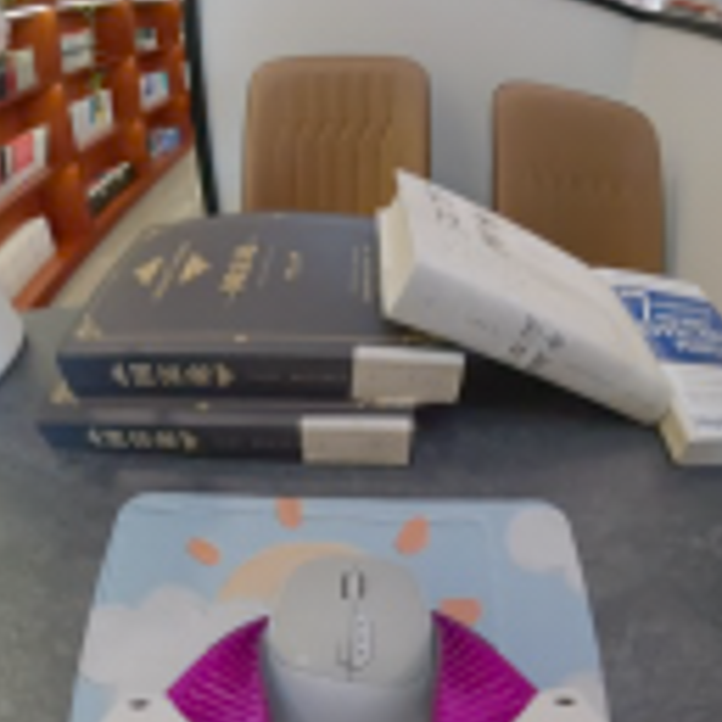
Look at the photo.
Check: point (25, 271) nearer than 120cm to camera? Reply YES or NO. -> NO
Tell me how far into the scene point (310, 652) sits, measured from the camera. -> 10.8cm
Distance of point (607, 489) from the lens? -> 26.6cm
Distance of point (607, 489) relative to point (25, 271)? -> 229.3cm
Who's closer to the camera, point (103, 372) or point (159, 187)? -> point (103, 372)
